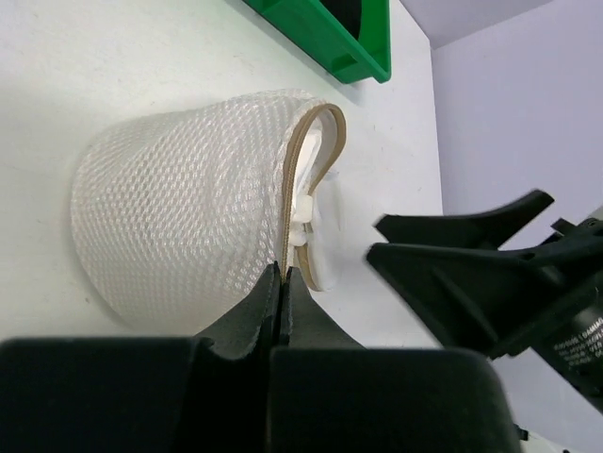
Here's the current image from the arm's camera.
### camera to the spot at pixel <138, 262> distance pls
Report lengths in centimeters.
18.4 centimeters

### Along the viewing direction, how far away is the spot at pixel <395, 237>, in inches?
11.3 inches

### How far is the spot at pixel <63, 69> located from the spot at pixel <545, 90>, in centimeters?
80.9 centimeters

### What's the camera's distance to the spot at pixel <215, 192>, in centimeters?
15.6 centimeters

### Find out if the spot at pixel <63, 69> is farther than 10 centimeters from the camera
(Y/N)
Y

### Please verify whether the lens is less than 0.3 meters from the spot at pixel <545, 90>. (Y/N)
N

